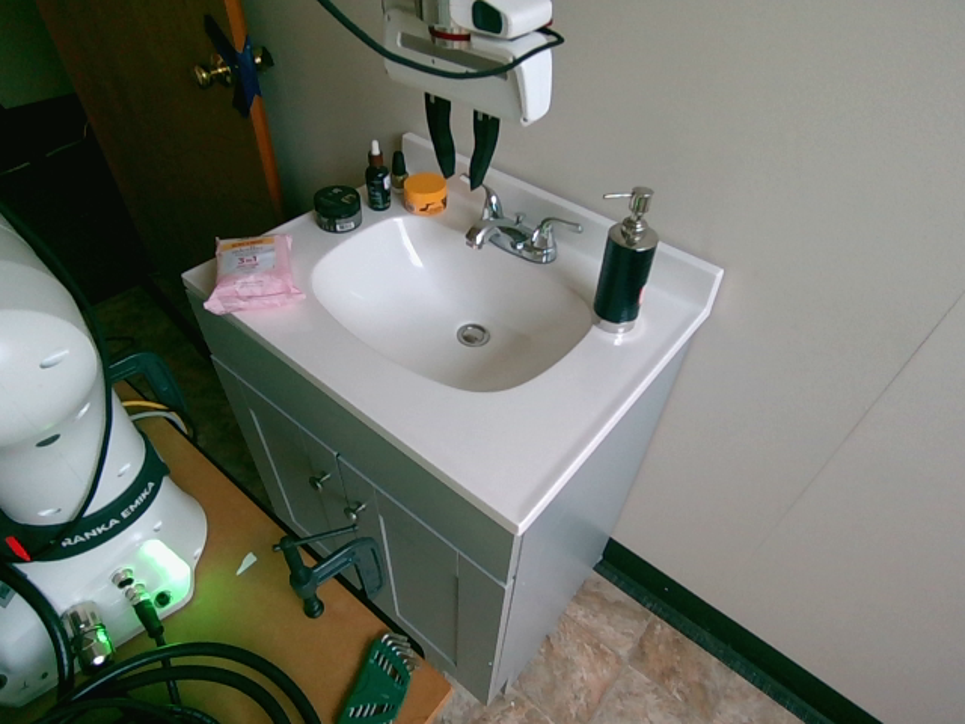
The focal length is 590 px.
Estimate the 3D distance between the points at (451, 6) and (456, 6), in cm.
0.4
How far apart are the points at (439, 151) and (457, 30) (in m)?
0.142
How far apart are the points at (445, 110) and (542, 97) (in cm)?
12.6
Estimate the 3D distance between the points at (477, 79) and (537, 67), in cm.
6.5
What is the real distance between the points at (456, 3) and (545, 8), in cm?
7.9
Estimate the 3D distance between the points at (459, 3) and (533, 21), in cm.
6.6
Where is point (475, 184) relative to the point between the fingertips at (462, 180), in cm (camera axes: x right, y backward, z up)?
1.6, 1.8, -1.1
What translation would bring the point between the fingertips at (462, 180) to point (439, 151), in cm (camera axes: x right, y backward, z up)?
-2.5, 1.8, 2.7
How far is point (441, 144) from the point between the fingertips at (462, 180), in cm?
4.7
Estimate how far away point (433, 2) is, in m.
0.522
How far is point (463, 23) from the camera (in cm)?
52.3
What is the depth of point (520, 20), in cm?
50.3
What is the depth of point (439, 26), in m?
0.550
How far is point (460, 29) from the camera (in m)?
0.544
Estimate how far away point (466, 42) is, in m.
0.553
